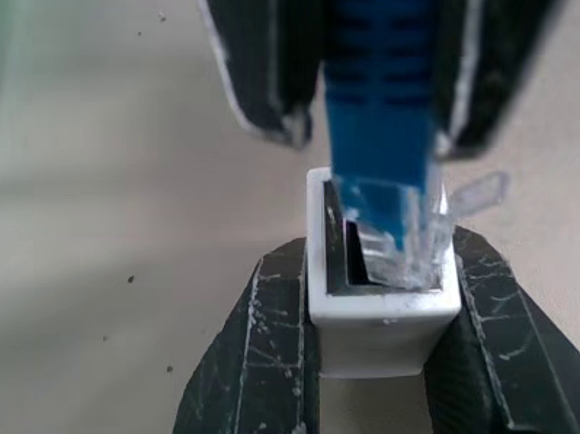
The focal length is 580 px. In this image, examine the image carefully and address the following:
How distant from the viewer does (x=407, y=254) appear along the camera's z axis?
6.5cm

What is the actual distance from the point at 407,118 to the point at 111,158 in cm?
7.6

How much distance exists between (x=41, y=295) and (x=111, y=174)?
2.6cm

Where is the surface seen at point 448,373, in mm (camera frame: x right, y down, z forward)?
(20, 20, 72)

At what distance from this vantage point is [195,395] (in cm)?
6.3

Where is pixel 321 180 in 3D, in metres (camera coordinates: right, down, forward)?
(0.004, -0.005, 0.080)

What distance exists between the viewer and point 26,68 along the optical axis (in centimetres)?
13.1

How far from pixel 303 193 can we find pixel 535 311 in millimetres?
46

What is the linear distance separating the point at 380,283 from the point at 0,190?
0.274 feet

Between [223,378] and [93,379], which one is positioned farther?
[93,379]

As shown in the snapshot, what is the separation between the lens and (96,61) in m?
0.13

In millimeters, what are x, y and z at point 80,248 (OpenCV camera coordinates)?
(-39, 6, 108)

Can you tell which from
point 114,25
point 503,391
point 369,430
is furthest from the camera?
point 114,25

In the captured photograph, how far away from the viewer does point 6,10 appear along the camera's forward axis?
0.462ft

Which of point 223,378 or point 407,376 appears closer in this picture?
point 223,378

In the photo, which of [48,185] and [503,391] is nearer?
[503,391]

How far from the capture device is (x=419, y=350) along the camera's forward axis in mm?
79

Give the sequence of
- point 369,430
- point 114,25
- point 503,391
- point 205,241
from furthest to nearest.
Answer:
1. point 114,25
2. point 205,241
3. point 369,430
4. point 503,391

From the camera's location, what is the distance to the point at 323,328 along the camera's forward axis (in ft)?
0.24

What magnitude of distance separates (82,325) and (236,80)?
0.215 ft

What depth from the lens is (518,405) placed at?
0.06 m

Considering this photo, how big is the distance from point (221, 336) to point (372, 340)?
0.067 feet

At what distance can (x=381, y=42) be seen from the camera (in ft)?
0.17
